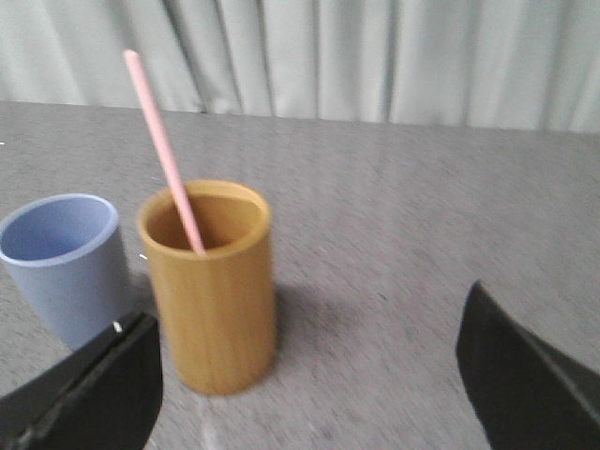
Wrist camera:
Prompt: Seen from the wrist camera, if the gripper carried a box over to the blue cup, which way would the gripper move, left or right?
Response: Left.

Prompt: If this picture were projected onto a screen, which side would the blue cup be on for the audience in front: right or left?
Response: Left.

